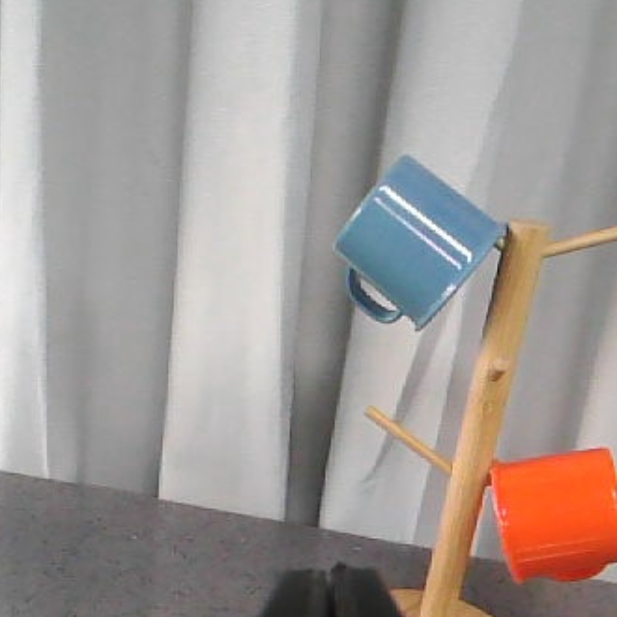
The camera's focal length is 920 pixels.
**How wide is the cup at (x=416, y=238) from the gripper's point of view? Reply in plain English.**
Close to 65 mm.

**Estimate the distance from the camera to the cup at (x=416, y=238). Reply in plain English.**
Depth: 471 mm.

